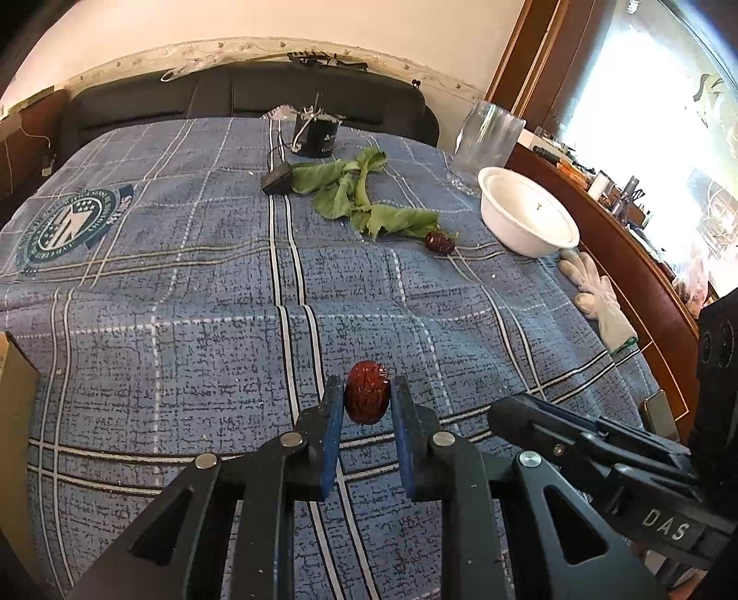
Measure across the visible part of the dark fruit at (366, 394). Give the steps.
True span ≈ 2.9 cm
Opposite edges: (366, 360), (366, 424)
Span in the image = 424 - 360 = 64 px
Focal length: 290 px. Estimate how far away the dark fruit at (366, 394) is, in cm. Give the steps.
Depth = focal length · true span / span in the image = 290 · 2.9 / 64 = 13.1 cm
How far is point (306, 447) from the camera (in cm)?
7.7
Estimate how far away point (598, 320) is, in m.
0.26
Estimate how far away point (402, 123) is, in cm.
101.2
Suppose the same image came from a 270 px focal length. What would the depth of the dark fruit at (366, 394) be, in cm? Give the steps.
Depth = focal length · true span / span in the image = 270 · 2.9 / 64 = 12.2 cm
